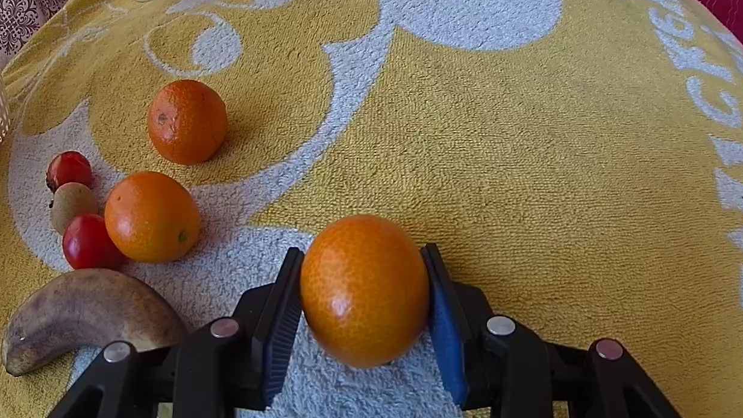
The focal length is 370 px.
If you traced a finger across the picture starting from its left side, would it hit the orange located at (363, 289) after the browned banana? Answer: yes
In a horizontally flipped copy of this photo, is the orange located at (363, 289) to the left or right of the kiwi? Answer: left
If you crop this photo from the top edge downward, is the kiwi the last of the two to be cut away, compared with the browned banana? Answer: no
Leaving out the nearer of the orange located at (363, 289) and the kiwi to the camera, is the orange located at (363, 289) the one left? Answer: no
